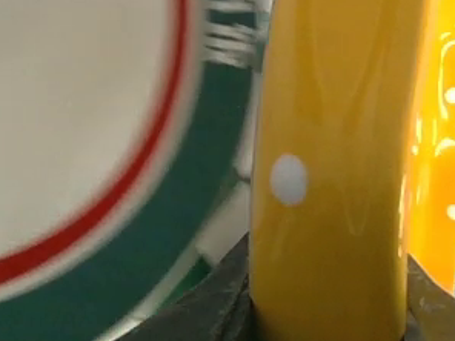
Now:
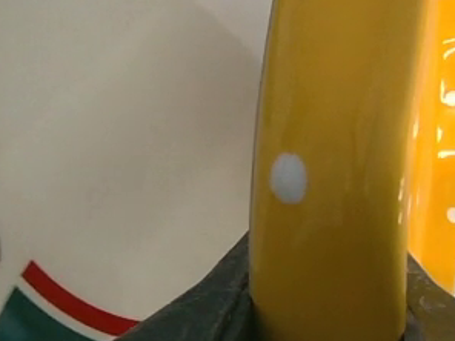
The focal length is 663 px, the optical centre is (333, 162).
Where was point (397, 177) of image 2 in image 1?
moved
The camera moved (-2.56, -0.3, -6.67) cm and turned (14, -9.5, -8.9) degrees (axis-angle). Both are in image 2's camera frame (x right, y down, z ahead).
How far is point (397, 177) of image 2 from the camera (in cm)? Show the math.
In image 1: it moved, so can't triangulate
Depth by eye ≈ 8.8 cm
